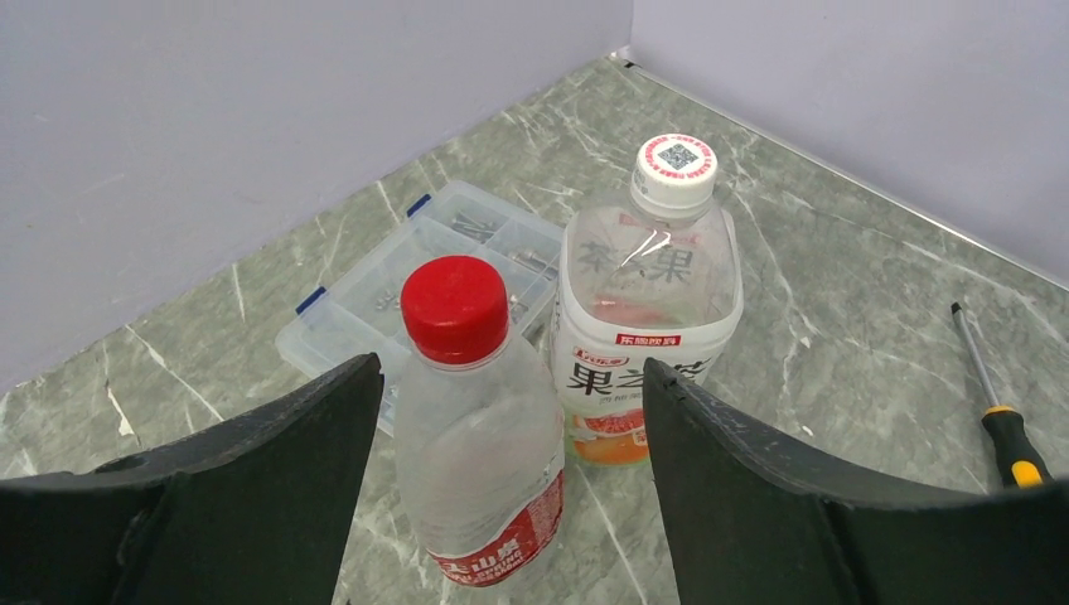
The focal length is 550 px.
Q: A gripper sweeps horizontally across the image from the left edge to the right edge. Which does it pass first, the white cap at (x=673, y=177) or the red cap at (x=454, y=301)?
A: The red cap
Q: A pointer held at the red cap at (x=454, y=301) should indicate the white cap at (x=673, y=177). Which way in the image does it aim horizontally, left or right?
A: Right
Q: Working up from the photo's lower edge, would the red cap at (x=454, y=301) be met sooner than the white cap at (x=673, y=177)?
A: Yes
